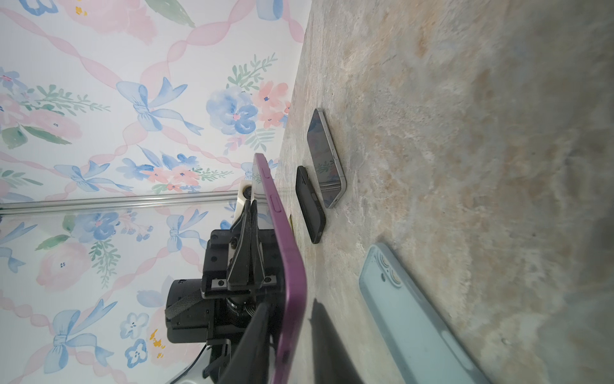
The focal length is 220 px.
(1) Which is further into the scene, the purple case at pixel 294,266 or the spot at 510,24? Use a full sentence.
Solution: Between the purple case at pixel 294,266 and the spot at 510,24, the one lying at greater depth is the spot at 510,24.
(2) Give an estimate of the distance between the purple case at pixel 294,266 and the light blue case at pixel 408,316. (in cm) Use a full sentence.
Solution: The purple case at pixel 294,266 and the light blue case at pixel 408,316 sit about 17.4 cm from each other.
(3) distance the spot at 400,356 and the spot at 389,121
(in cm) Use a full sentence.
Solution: In the real scene, the spot at 400,356 and the spot at 389,121 are separated by 21.2 cm, point to point.
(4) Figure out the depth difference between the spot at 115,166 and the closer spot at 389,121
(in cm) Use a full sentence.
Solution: Behind the spot at 389,121, at a greater camera distance, sits the spot at 115,166, by 47.9 cm.
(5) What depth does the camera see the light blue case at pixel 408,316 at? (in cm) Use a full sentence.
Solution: Relative to the camera, the light blue case at pixel 408,316 sits at a depth of 19.2 cm.
